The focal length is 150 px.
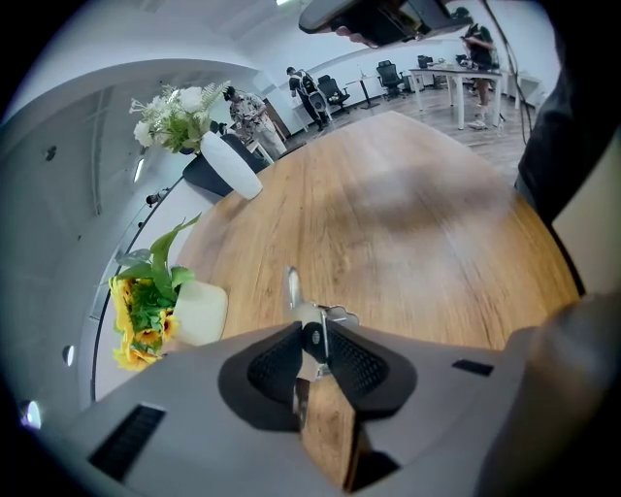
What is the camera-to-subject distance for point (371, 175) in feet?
0.688

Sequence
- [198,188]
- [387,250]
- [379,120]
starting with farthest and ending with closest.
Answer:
1. [198,188]
2. [379,120]
3. [387,250]

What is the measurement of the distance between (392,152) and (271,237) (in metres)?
0.265

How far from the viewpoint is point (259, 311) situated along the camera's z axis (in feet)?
0.581

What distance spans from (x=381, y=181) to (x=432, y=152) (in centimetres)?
11.1

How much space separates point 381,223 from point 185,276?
0.248m

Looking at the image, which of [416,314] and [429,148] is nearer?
[416,314]

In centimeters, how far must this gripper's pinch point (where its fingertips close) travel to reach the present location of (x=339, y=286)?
4.4

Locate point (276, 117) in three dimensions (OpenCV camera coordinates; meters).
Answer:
(-0.989, -3.725, 3.263)

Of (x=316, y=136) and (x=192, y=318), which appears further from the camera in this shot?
(x=316, y=136)

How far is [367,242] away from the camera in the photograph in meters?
0.156

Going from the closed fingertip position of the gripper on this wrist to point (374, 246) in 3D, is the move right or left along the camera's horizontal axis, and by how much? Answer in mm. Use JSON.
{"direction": "right", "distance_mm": 60}

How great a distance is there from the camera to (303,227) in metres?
0.219

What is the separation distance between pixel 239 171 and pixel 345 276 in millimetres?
359

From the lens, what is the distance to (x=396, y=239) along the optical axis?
5.57 inches

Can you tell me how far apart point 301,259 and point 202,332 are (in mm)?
173

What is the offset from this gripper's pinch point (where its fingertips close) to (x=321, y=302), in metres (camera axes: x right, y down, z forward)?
(0.003, 0.002, 0.036)

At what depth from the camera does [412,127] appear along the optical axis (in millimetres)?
228

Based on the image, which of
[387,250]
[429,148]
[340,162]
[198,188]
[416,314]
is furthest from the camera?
[198,188]

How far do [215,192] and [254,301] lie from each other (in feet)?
2.809

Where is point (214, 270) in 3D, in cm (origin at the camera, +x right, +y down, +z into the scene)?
(-21.3, 4.7, 29.0)

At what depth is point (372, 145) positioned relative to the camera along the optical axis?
256mm

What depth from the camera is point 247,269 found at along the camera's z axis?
232 mm

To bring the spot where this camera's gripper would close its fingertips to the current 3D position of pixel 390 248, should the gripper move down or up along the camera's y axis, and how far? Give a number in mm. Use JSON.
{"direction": "up", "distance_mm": 54}

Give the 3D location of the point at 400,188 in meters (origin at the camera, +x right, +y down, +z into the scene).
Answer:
(0.119, -0.081, 0.170)

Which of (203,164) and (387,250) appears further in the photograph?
(203,164)

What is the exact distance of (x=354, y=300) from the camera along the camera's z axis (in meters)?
0.132
